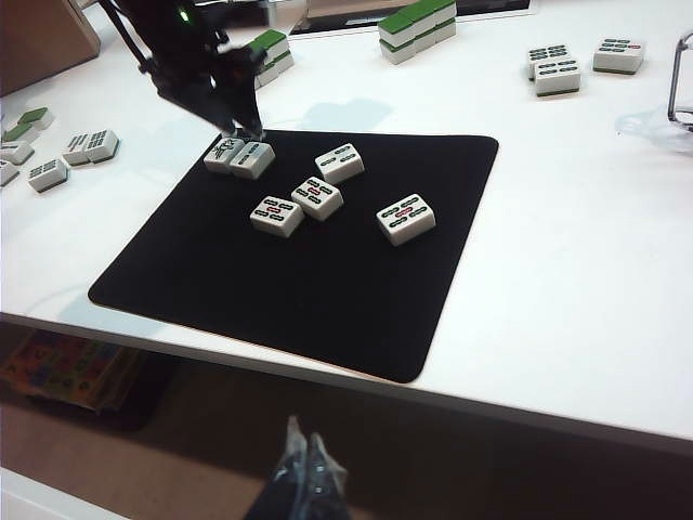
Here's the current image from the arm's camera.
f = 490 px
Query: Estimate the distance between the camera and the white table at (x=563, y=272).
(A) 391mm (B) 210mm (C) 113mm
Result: A
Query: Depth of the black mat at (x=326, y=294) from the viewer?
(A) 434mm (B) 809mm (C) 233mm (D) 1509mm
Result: A
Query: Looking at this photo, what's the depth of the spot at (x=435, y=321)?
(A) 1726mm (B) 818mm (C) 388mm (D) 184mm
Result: C
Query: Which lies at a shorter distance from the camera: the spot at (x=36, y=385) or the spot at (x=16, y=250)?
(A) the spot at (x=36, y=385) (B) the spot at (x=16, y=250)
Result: B
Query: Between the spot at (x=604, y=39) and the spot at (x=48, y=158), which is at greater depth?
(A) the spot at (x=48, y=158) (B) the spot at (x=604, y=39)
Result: A
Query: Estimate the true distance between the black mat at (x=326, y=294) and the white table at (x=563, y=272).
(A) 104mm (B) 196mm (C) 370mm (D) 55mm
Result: B
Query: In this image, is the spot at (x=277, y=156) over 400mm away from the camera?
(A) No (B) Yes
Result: B
